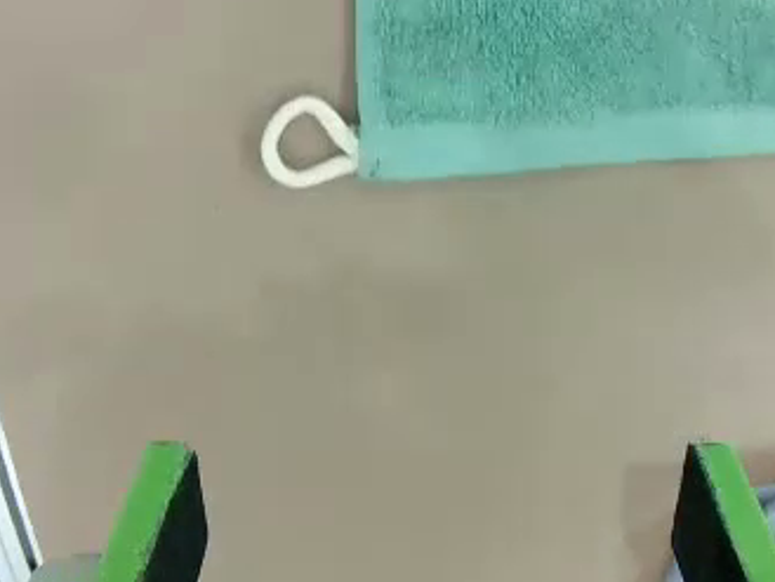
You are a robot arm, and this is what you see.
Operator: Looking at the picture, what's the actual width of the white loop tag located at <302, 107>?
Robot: 2.7 cm.
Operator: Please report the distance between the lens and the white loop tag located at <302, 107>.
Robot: 25.4 cm.
